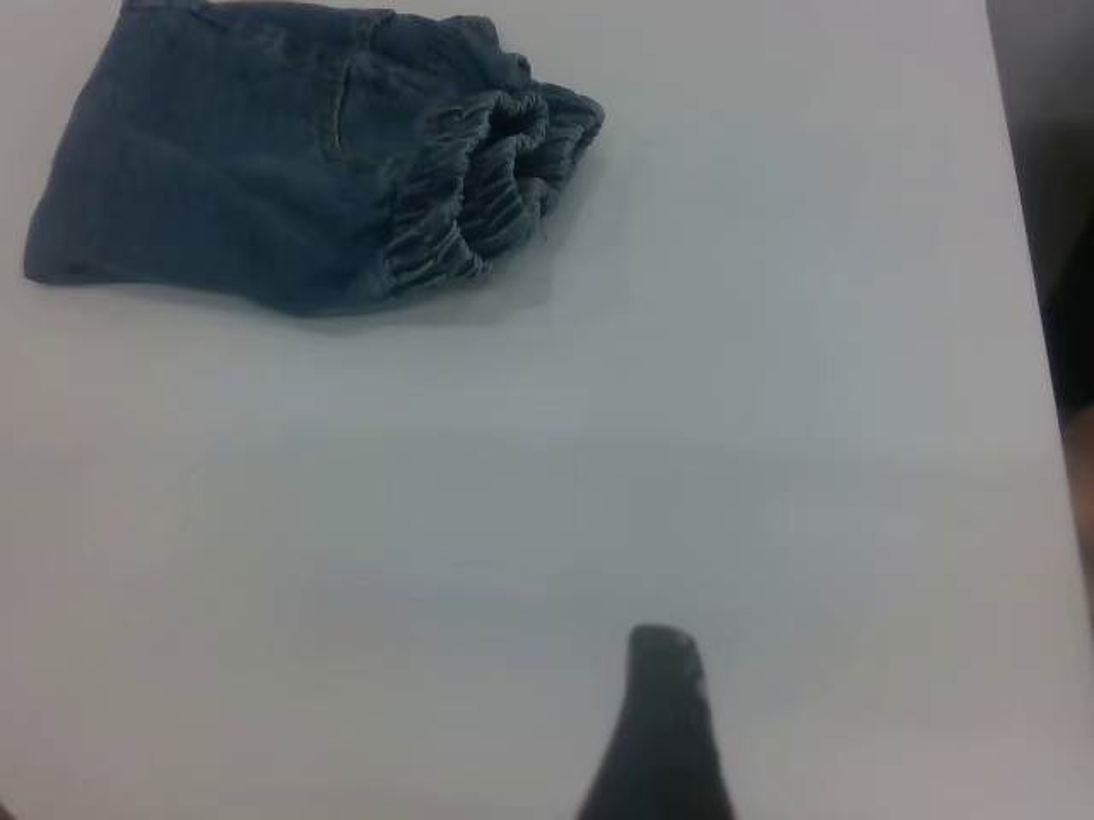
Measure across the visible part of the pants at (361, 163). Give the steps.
Real size ~ 27.3 cm
Edges: (61, 140), (568, 179)
Size in the image = sqrt((568 - 61)**2 + (179 - 140)**2) = 508 px
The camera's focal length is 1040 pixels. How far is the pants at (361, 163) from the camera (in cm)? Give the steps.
Distance = focal length * real size / size in the image = 1040 * 27.3 / 508 = 55.9 cm
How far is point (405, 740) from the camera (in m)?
0.404
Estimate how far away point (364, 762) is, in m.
0.400
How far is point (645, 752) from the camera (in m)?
0.096
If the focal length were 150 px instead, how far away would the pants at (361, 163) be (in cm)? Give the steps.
Distance = focal length * real size / size in the image = 150 * 27.3 / 508 = 8.1 cm
